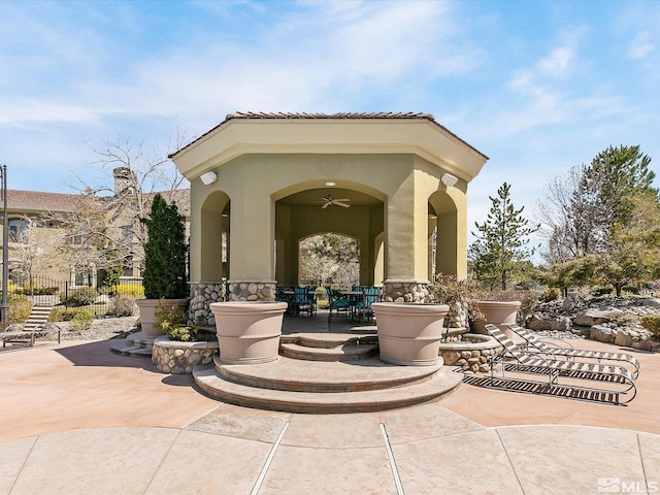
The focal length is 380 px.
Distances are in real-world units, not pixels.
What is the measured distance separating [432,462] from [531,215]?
3031 cm

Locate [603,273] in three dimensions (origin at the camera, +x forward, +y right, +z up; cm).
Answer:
(1661, 1202, -115)

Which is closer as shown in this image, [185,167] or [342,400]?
[342,400]

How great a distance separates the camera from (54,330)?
481 inches

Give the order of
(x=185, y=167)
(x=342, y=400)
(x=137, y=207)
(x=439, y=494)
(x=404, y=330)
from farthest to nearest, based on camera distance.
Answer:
1. (x=137, y=207)
2. (x=185, y=167)
3. (x=404, y=330)
4. (x=342, y=400)
5. (x=439, y=494)

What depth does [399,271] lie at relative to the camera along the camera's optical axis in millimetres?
8062

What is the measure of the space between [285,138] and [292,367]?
15.2ft

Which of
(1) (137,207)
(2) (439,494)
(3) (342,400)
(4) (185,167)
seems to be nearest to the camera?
(2) (439,494)

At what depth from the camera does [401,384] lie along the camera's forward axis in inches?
229

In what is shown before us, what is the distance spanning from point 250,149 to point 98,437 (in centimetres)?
582

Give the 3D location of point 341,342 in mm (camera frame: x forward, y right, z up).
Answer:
(7336, 230, -1850)

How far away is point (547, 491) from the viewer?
3258 millimetres

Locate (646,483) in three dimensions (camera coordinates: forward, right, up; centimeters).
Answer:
(336, 281, -209)

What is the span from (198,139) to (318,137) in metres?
2.98

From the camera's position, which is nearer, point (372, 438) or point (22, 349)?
point (372, 438)

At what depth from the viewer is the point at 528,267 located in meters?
22.2

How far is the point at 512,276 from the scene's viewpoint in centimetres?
2227

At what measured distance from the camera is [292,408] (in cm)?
520

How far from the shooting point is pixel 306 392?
18.2 ft

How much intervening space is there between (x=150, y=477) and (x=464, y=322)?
7382mm

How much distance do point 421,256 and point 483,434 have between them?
14.3ft

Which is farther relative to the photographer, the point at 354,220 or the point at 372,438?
the point at 354,220

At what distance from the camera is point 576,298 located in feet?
53.4
